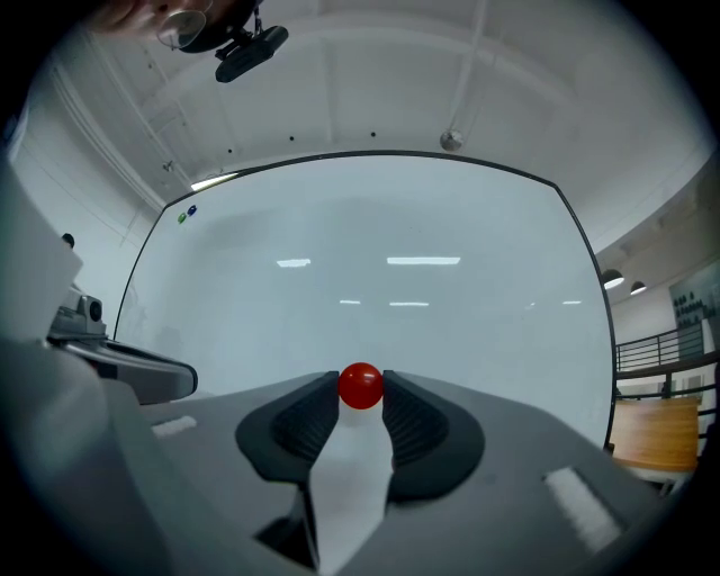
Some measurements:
**how far between the small red ball magnet at (360, 386) and pixel (411, 201)
(Unit: cm)**
Approx. 23.5 centimetres.

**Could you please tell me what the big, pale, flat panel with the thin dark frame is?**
A whiteboard

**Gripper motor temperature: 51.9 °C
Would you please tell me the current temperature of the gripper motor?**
The gripper motor temperature is 51.9 °C.

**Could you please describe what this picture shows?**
A fisheye view shows a gripper holding a small, shiny red ball in front of a large whiteboard in a bright room with white walls.

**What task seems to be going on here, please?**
Picking up or placing a red ball

**Calculate the distance from pixel (269, 340) to pixel (254, 268). (Unit: cm)**
Approx. 10.1 centimetres.

